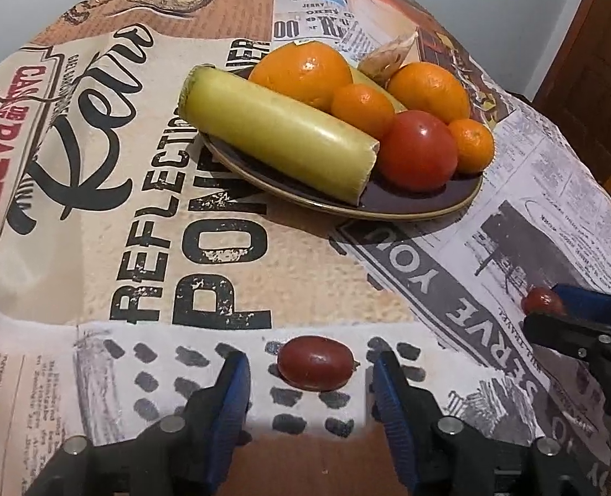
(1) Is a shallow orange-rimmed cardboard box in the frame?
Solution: No
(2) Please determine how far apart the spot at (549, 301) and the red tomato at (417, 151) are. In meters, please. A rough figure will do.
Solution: 0.11 metres
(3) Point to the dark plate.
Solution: (402, 202)
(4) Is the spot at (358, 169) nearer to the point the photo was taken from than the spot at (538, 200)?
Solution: Yes
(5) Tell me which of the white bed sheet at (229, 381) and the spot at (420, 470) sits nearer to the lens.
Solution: White bed sheet not found
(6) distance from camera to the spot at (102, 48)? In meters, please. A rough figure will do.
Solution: 0.26 metres
